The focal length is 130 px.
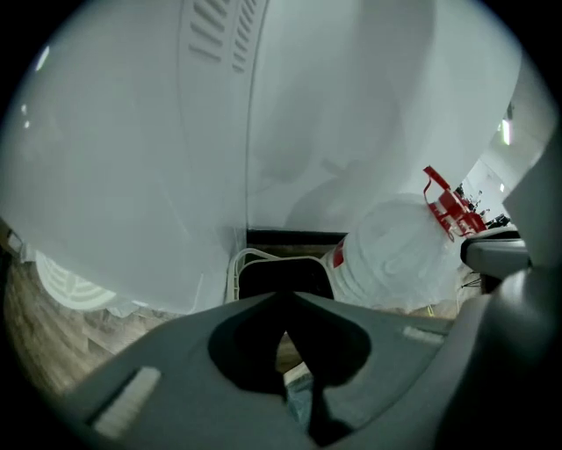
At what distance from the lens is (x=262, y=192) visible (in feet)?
1.15

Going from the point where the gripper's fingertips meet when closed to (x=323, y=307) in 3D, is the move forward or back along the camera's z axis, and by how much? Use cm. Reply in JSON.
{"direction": "back", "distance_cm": 3.9}

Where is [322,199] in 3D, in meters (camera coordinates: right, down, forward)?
(0.128, -0.081, 0.397)

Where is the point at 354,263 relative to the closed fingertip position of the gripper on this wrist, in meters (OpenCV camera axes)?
(0.162, 0.034, 0.171)

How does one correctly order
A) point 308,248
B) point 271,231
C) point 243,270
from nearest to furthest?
1. point 243,270
2. point 271,231
3. point 308,248

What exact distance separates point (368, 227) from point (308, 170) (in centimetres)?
19.6

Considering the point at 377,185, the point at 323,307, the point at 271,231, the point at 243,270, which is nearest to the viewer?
the point at 323,307

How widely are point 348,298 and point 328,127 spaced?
0.41 metres

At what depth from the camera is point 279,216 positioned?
0.44m

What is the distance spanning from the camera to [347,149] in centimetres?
26.9

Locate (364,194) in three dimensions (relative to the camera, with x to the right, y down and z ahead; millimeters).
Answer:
(275, -103, 391)

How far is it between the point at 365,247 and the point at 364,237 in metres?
0.02

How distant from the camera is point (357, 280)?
0.881 feet

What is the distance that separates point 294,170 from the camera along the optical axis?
1.006ft

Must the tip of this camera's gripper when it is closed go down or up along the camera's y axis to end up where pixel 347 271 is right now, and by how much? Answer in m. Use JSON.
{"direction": "down", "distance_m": 0.058}

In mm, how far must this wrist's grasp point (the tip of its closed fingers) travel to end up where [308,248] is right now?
493

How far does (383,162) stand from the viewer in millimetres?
294

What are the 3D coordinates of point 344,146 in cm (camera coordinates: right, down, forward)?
(14.5, -18.4, 26.2)

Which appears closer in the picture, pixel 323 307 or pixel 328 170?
pixel 323 307

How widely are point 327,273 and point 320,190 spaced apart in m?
0.24

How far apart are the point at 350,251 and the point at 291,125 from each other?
31.0 cm

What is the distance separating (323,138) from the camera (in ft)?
0.81

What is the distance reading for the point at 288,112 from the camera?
0.656 ft

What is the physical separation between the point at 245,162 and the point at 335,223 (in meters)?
0.40

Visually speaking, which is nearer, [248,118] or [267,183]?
[248,118]

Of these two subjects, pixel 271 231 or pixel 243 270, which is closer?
pixel 243 270

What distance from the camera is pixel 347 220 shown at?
19.56 inches
